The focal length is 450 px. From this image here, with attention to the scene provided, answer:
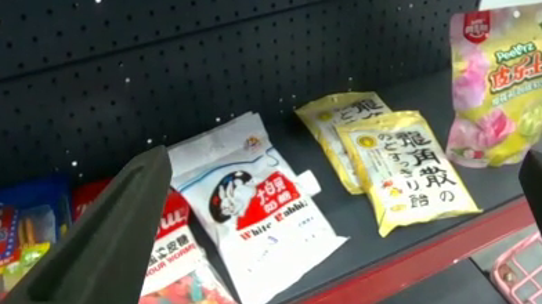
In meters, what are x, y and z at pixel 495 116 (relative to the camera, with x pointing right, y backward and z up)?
(0.283, -0.548, 0.044)

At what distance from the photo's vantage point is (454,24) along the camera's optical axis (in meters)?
0.514

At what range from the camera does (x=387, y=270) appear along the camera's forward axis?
1.657ft

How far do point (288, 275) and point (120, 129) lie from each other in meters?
0.294

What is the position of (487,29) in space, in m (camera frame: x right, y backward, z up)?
(0.254, -0.517, 0.143)

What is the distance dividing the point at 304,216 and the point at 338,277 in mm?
79

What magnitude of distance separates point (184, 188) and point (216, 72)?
0.558 ft

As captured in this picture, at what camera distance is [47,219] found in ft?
1.772

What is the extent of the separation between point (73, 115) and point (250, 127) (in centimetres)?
21.3

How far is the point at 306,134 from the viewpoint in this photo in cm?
66.2

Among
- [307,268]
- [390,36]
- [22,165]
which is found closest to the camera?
[307,268]

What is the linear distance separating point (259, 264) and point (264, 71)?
282 mm

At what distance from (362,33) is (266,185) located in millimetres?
289

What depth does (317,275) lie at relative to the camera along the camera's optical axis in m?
0.491

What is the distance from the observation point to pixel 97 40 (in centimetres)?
53.5

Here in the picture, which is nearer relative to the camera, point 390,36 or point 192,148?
point 192,148

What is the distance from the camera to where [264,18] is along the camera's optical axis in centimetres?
59.6

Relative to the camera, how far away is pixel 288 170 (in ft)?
1.819

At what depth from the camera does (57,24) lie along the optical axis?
51.0cm

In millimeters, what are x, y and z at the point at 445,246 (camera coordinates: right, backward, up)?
(213, -526, -116)

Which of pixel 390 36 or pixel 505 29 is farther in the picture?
pixel 390 36

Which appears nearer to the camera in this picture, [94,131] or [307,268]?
[307,268]

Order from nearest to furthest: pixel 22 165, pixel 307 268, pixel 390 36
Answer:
pixel 307 268
pixel 22 165
pixel 390 36
